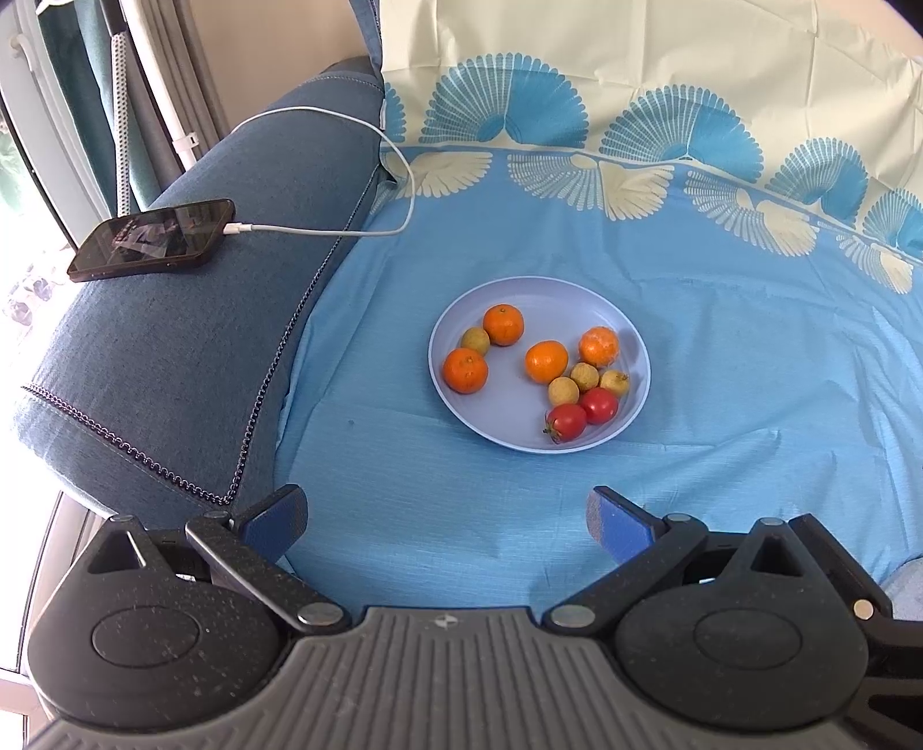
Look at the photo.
To tow the black smartphone toward the nearer side edge of the picture, do you pull it left? Answer: Yes.
Is a leftward sweep from the image centre the one that risks meeting the black smartphone? Answer: Yes.
